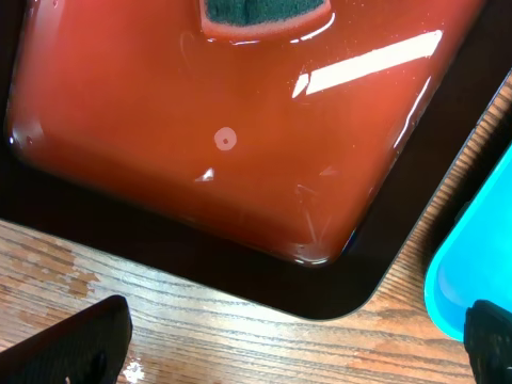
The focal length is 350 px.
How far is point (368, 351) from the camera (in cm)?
22.7
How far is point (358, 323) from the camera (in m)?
0.218
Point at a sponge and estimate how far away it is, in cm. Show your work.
Position in the image: (235, 19)
Edge pixels: (202, 19), (322, 19)
Span in pixels = 322 - 202 = 120 px
True span ≈ 5.2 cm
Distance = focal length * true span / span in pixels = 350 * 5.2 / 120 = 15.2 cm
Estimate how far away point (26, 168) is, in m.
0.154
